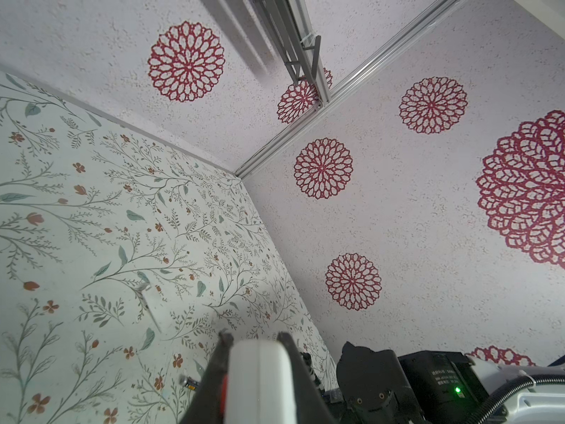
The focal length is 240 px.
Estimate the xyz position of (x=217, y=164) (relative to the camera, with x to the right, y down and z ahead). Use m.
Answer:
(-0.238, -0.161, 0.832)

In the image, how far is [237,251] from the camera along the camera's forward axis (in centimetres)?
58.9

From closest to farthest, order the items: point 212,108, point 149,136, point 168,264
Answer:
point 168,264 → point 149,136 → point 212,108

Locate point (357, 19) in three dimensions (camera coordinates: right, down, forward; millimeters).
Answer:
(196, -481, 653)

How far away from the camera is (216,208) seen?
60.9 centimetres

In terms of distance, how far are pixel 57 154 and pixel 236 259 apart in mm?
379

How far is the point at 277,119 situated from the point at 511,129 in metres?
0.662

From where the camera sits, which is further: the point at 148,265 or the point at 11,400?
the point at 148,265

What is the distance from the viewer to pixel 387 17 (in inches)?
28.13

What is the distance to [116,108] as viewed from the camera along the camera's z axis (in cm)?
47.1

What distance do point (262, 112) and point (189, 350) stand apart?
0.646m

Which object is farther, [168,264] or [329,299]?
[329,299]

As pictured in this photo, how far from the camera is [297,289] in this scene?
86.1 cm

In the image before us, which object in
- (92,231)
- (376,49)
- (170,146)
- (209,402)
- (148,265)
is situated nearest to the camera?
(209,402)

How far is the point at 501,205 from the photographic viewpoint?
28.06 inches

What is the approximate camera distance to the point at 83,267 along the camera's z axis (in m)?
0.258

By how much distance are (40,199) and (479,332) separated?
98.9cm

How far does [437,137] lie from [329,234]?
0.427 meters

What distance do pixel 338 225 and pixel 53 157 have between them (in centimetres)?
75.1

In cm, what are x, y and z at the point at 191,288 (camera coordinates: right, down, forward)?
(-15.7, 12.2, 39.2)

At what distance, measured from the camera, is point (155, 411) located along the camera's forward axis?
25.1 centimetres

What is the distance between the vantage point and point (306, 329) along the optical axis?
701 millimetres

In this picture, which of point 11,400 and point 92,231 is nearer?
point 11,400
